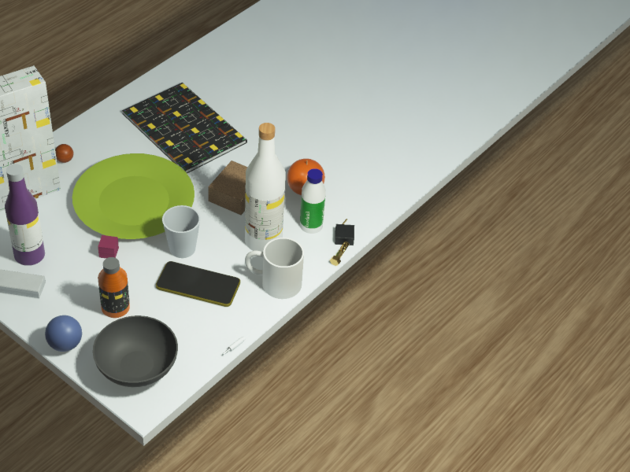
[request] Any idea how far the ball at (64,153) is from the box at (229,188)? In centimetres, please.
[reply] 36
[request] Distance of the bolt at (339,254) relative to the plate at (131,194)? In centimetres, please.
[reply] 46
[request] Tell me how far into the scene the box at (229,188) sits, measured from the camera. In centimetres, please.
[reply] 247
[request] Give the depth of the plate at (131,194) relative to the camera. In centimetres, please.
[reply] 250
[request] In terms of distance to the camera, which is greater: the surface at (625,455) or the bolt at (339,254)?
[reply] surface at (625,455)
[request] What distance separates the surface at (231,12) from the camera? In centimetres, please.
[reply] 394
